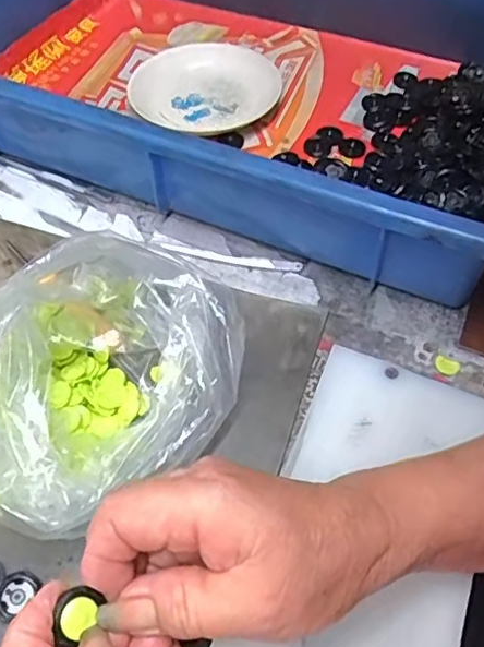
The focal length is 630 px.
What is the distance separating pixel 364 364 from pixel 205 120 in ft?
0.77

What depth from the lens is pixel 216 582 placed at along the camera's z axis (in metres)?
0.22

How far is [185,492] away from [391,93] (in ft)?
1.25

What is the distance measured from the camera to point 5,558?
29.8 centimetres

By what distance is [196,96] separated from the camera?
48.7cm

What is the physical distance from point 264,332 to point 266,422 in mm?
57

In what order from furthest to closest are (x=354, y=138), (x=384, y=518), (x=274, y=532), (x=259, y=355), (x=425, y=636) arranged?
1. (x=354, y=138)
2. (x=259, y=355)
3. (x=425, y=636)
4. (x=384, y=518)
5. (x=274, y=532)

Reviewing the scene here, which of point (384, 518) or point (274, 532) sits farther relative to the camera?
point (384, 518)

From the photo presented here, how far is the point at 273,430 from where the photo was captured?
33.3 centimetres

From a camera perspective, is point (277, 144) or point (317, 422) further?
point (277, 144)

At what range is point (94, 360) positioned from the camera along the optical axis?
345 mm

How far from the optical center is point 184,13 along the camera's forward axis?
0.56 metres

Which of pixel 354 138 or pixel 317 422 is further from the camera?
pixel 354 138

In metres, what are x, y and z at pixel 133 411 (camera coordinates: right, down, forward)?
(-0.057, 0.046, 0.334)

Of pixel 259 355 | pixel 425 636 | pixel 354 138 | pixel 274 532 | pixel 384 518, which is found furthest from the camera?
pixel 354 138

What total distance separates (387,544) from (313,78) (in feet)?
1.25

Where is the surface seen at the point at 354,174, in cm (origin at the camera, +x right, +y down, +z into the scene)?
(7.8, -10.4, 43.3)

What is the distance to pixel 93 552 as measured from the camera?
0.23 m

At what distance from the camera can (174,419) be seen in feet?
1.01

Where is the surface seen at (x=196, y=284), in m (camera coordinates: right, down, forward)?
(-0.024, -0.021, 0.327)

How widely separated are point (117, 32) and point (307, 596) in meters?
0.50

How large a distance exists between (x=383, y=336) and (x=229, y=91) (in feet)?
0.80

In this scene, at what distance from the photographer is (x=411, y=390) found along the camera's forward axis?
33.9 centimetres
